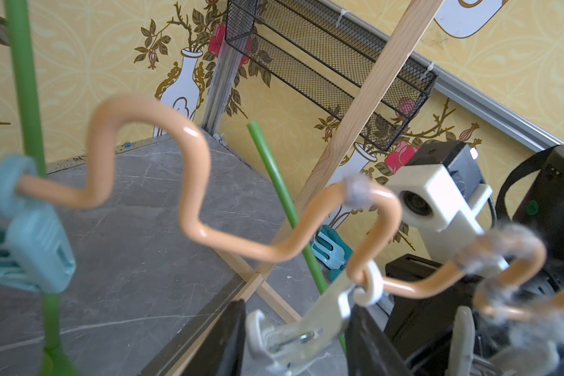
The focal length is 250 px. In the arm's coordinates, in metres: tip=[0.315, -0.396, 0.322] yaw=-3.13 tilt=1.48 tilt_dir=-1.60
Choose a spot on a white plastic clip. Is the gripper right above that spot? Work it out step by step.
White plastic clip: pixel (299, 330)
Where the gripper would land: (291, 315)
Error right in the picture ~ 0.002 m
Error up in the picture ~ -0.006 m
Picture right, in the arm's axes = (cos(yaw), sin(yaw)) = (cos(-3.13), sin(-3.13)) = (-1.000, -0.012)
Picture up, in the arm's axes = (-sin(yaw), cos(yaw)) = (0.012, -1.000)
Move = error right * picture right + error up * picture up = 0.002 * (-1.000, -0.012) + (-0.006) * (0.012, -1.000) = (-0.002, 0.006) m
New position = tip + move = (0.315, -0.396) + (-0.002, 0.006) = (0.313, -0.390) m
Length of the move = sqrt((-0.002)**2 + 0.006**2) = 0.006 m
Lined up (within 0.02 m)? 0.006 < 0.02, so yes
